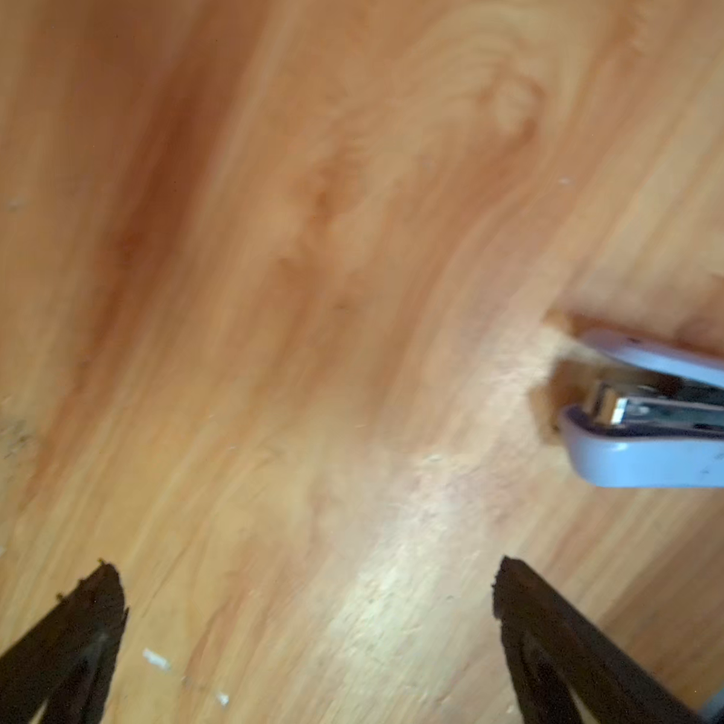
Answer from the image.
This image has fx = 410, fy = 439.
1. fingertips—the small lilac stapler distance?
11.2 centimeters
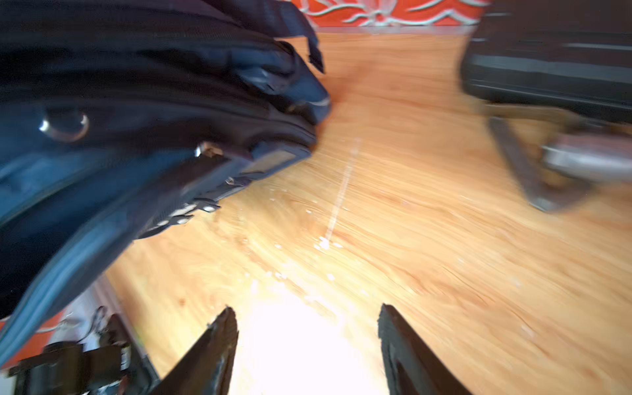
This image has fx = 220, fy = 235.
2. fingertips—the bag at <159, 104> distance?
16.3 centimeters
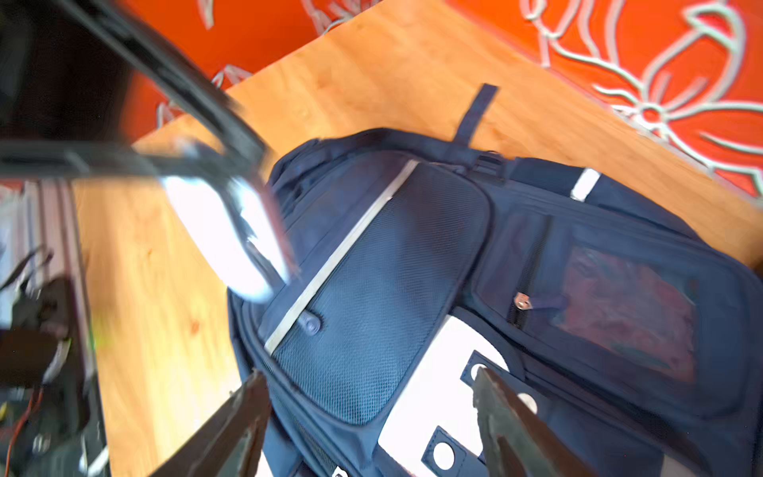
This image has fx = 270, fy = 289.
3. fingertips—the zipper at <520, 303> distance?
18.7 centimeters
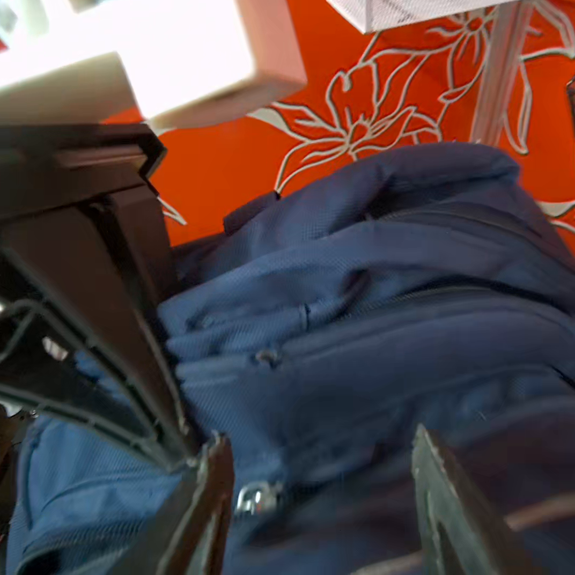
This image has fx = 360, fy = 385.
4. fingertips—the bag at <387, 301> distance?
4.5 centimeters
